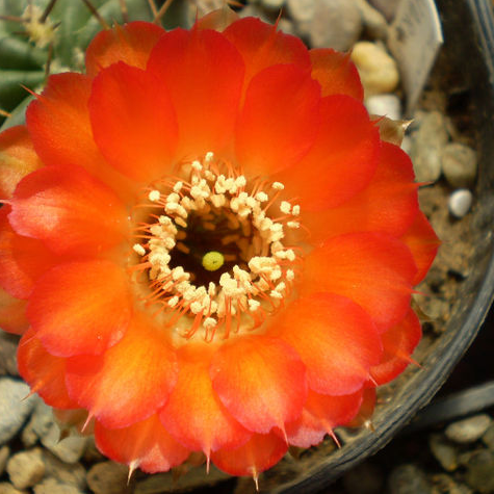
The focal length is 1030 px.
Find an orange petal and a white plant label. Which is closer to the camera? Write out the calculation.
Orange petal: at (200, 86), depth ≈ 14.2 cm
White plant label: at (415, 36), depth ≈ 18.3 cm
Compare the depths: 14.2 < 18.3
Answer: orange petal
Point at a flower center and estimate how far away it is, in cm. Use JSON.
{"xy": [218, 249], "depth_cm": 17.0}
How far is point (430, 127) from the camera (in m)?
0.19
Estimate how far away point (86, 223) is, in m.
0.14
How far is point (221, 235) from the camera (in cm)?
17.0
